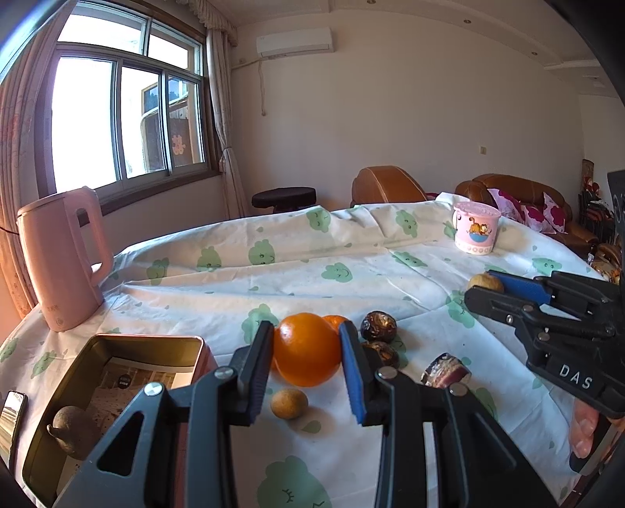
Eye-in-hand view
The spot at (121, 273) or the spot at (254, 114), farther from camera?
the spot at (254, 114)
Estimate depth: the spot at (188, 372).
about 0.19m
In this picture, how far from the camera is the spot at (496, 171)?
about 2.02m
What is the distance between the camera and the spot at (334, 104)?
about 2.03m
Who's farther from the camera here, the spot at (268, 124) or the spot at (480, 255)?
the spot at (268, 124)
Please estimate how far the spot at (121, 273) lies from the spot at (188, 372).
about 0.29m
